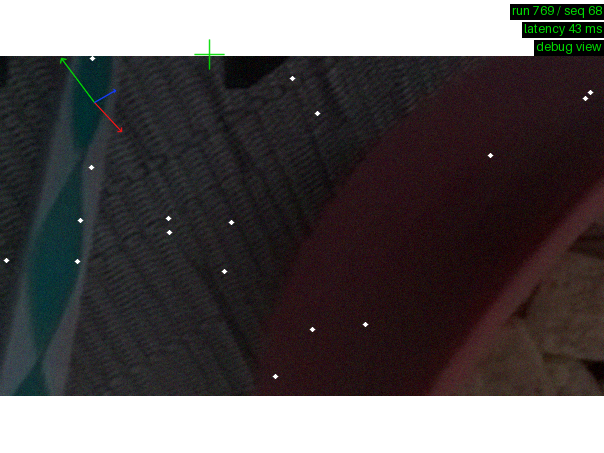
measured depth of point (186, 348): 14 cm.
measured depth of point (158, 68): 12 cm.
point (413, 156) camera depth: 10 cm.
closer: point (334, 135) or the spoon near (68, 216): The spoon near (68, 216).
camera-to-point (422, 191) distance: 9 cm.
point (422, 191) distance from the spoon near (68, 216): 6 cm.
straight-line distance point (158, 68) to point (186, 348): 6 cm.
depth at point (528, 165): 8 cm.
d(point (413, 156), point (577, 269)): 4 cm.
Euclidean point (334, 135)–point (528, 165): 6 cm.
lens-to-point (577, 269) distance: 13 cm.
